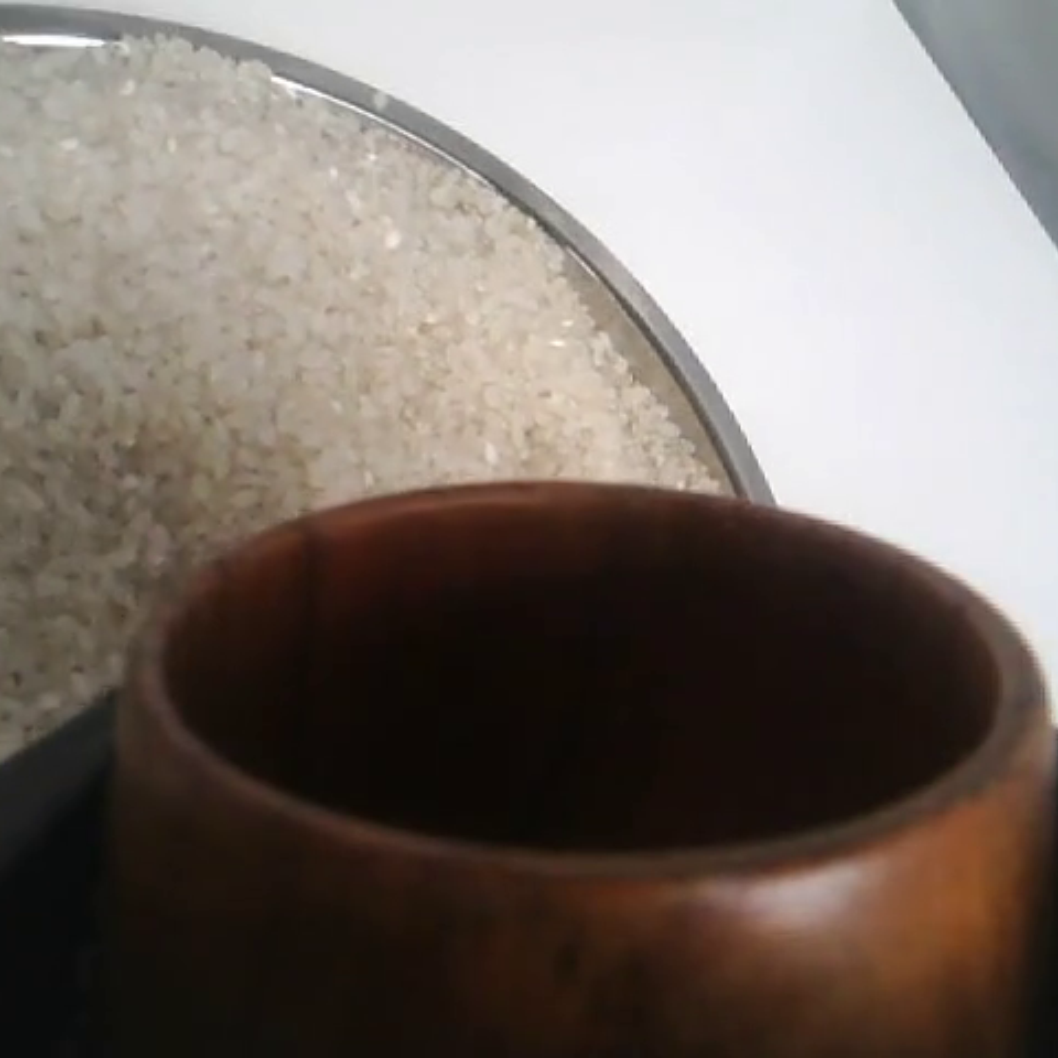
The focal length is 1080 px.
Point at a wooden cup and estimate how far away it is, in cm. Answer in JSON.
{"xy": [578, 882], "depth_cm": 6.2}
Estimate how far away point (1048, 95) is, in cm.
43.2
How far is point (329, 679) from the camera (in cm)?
11.7
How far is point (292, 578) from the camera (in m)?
0.112
